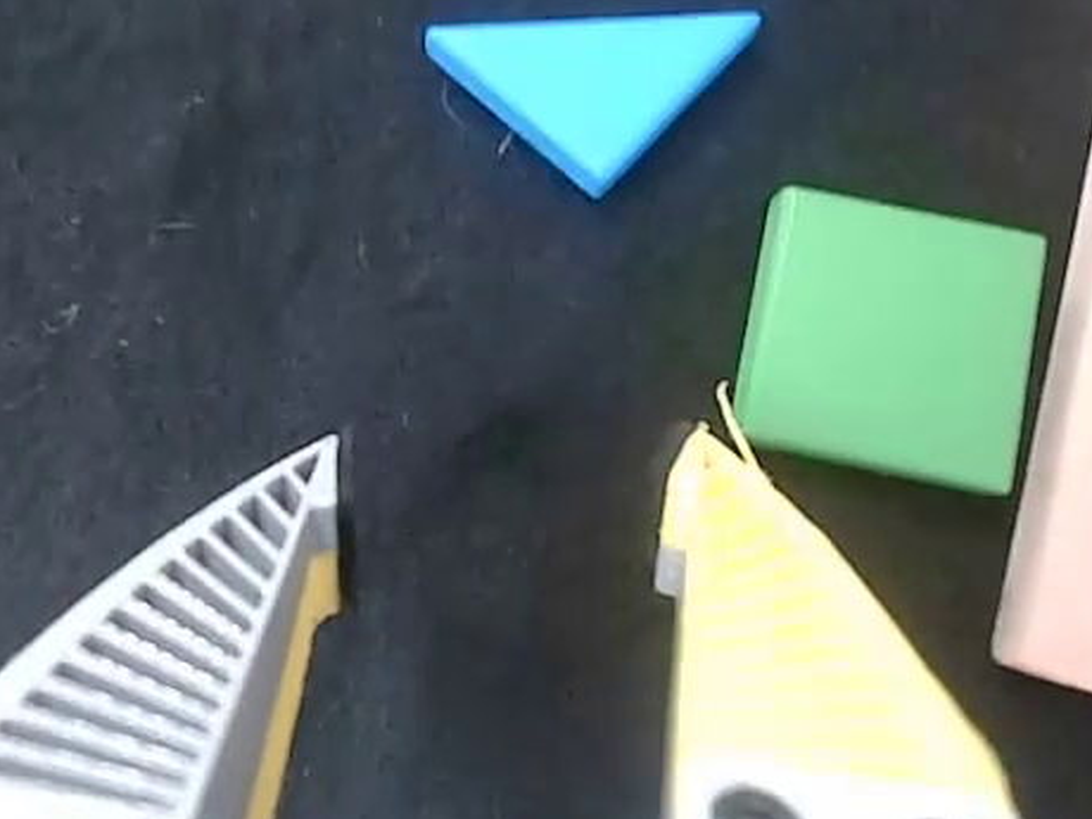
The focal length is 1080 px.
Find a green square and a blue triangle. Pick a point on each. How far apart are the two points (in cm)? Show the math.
Green square: pixel (891, 333), depth ≈ 14.2 cm
Blue triangle: pixel (594, 84), depth ≈ 15.4 cm
Difference across the image ≈ 5.1 cm
Depth difference = 15.4 - 14.2 = 1.2 cm
Straight-line distance = sqrt(difference across the image^2 + depth difference^2) = sqrt(5.1^2 + 1.2^2) = 5.2 cm
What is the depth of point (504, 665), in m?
0.149
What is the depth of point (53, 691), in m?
0.090
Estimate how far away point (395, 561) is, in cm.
15.2
